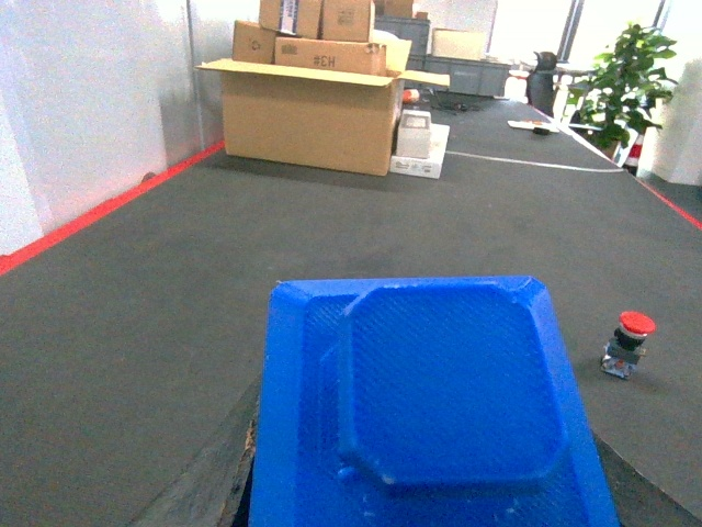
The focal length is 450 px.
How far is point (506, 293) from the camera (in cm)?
6.9
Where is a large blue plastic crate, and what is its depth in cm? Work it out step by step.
Location: (420, 401)
Opposite edges: (261, 401), (580, 401)
Apparent size = 580 - 261 = 319 px
Physical size: about 4.8 cm
Distance from the camera = focal length * physical size / apparent size = 450 * 4.8 / 319 = 6.8 cm
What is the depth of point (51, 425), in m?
0.429
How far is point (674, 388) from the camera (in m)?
0.541
